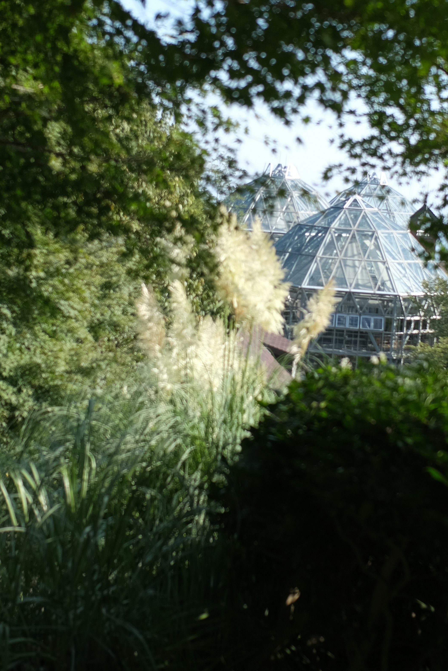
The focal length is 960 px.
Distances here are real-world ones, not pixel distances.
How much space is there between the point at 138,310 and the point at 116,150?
236 centimetres

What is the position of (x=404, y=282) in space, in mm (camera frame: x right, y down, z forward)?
(8375, -2470, 43910)

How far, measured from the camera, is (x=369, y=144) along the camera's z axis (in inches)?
240

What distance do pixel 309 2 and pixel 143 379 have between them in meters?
3.35

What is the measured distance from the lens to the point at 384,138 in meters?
5.99

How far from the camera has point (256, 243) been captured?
19.7 ft

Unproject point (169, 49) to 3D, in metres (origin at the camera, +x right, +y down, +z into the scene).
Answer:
(-0.19, -1.00, 3.31)

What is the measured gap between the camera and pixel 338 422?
3.44 m

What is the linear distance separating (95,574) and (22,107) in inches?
81.0

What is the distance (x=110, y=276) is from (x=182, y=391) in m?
9.52

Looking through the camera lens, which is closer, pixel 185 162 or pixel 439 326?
pixel 185 162

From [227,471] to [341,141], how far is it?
3.01 metres

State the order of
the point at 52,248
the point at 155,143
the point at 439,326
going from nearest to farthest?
the point at 155,143 < the point at 52,248 < the point at 439,326

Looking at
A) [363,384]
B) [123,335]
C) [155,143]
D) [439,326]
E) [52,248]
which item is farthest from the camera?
[439,326]

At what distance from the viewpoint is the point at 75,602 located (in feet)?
12.3

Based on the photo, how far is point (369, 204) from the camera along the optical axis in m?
47.0

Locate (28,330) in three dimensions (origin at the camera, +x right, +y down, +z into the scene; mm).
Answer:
(-2695, -89, 13573)

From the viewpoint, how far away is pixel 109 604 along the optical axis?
3788 mm

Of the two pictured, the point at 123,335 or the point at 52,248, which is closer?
the point at 52,248

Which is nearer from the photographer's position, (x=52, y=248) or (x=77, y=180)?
(x=77, y=180)

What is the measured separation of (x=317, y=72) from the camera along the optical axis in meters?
3.52

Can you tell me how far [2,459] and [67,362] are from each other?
28.2ft

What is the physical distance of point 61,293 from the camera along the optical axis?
1270 centimetres
